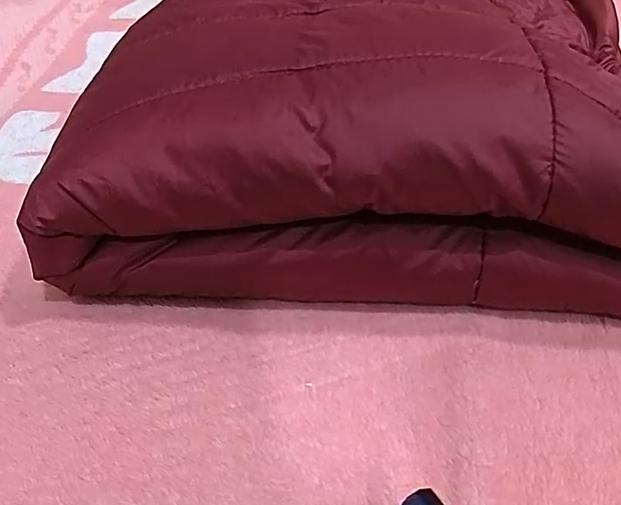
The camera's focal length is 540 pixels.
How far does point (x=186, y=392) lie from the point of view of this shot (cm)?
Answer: 15.1 cm.
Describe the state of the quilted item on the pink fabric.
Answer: It is folded over on itself and lying flat.
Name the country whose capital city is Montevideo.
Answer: Uruguay
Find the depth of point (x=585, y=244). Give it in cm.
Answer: 15.8 cm.
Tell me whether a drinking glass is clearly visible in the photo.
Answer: No, none is visible.
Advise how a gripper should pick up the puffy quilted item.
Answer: Grip several layers together firmly but gently and lift slowly, so that it stays together and the slick fabric doesn't slip or tear.
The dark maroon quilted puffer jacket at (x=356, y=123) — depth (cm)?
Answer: 14.4 cm.
